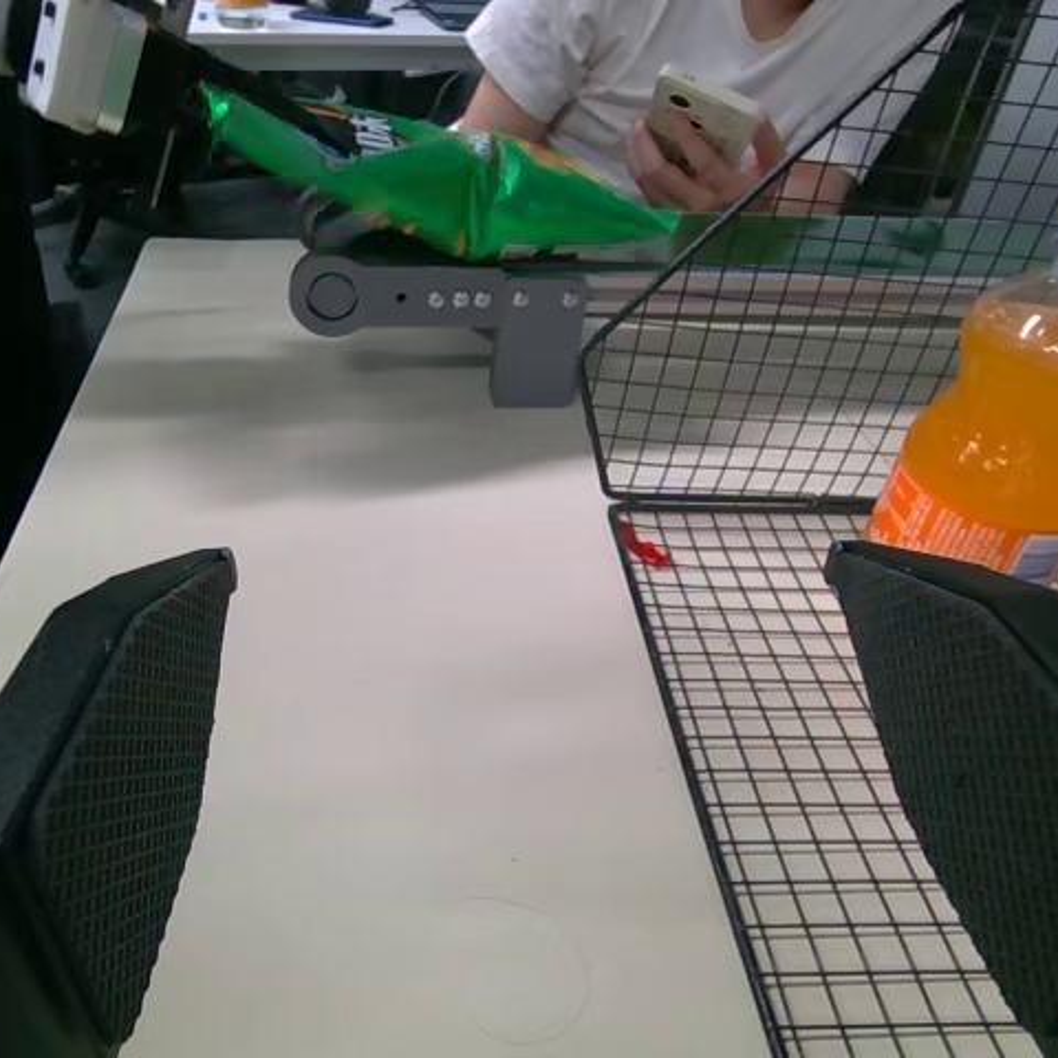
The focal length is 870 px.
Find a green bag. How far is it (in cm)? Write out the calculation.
Pixel: (481, 197)
Endpoints: (234, 149), (672, 233)
Size in the image = √((672 - 234)² + (233 - 149)²) = 446 px
True size ≈ 19.9 cm
Depth = focal length · true size / size in the image = 870 · 19.9 / 446 = 38.8 cm
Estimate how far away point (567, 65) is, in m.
0.805
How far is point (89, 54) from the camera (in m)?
0.321
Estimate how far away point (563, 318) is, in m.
0.416
